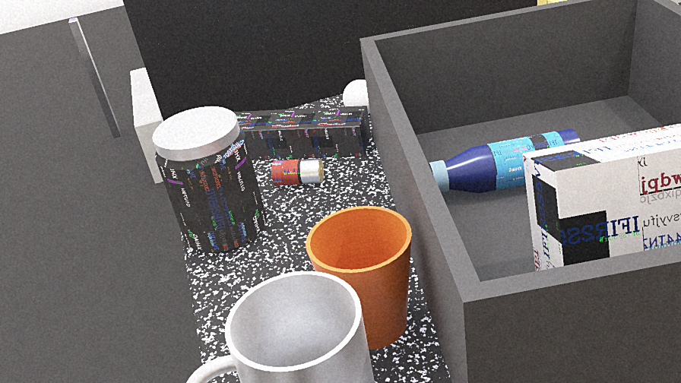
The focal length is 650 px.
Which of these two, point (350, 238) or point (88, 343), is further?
point (88, 343)

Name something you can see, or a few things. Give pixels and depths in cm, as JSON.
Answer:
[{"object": "cup", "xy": [365, 248], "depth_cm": 49.7}, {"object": "box", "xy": [306, 132], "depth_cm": 70.5}, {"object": "jar", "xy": [210, 178], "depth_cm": 55.4}, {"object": "bottle", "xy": [495, 163], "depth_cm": 58.8}]

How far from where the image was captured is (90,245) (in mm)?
2227

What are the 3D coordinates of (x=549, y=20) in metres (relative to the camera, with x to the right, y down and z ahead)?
(0.215, -0.176, 0.670)

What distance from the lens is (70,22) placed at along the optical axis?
2607 millimetres

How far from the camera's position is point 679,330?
0.367m

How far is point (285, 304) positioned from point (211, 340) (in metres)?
0.106

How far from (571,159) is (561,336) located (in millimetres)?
143

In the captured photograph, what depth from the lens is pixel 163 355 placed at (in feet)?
5.724

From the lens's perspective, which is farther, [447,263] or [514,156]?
[514,156]

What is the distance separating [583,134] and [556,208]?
0.267 meters

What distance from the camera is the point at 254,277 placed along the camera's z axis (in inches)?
22.34

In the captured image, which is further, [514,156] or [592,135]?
[592,135]

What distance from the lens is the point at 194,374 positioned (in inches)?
15.20

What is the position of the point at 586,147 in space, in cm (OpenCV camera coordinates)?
(17.9, -3.2, 47.5)

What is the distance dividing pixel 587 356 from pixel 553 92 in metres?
0.411

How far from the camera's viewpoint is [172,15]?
972 millimetres

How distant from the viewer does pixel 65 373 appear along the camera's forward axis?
1743 mm
